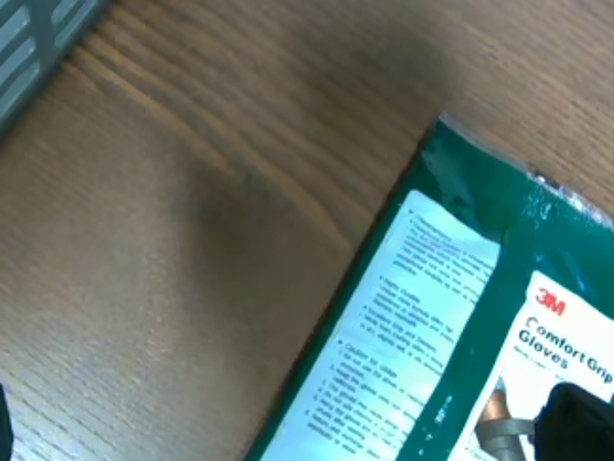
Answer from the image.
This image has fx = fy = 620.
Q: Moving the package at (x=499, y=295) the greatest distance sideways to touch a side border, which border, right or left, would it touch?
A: left
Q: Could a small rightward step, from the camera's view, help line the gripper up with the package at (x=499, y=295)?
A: yes
